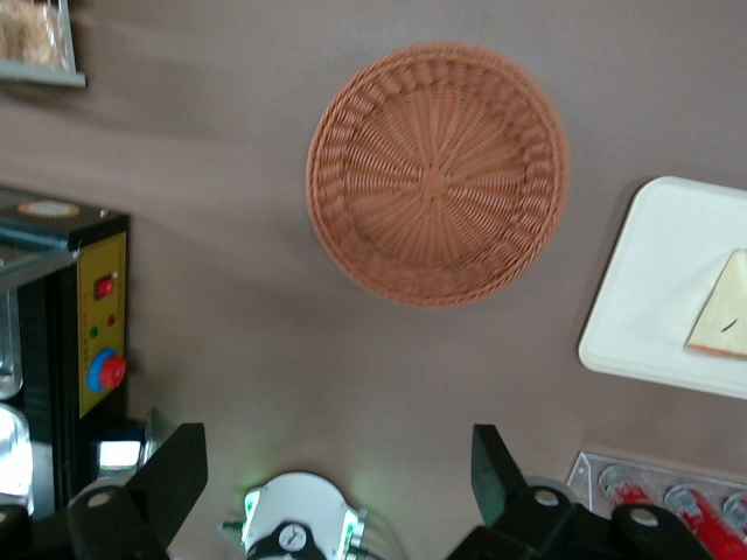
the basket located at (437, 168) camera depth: 21.4 inches
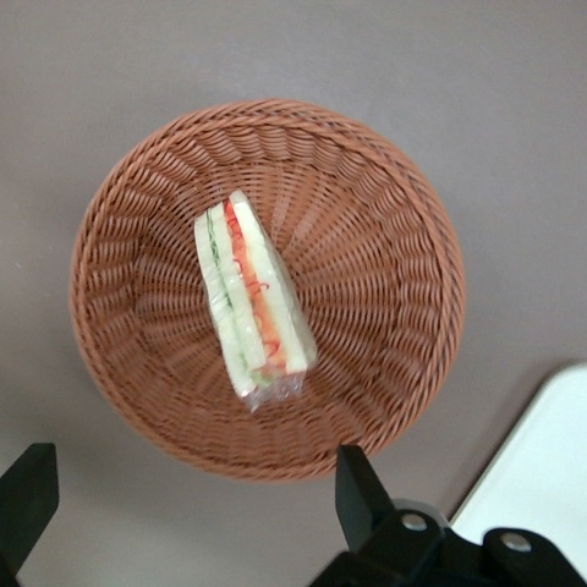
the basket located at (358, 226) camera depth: 14.5 inches
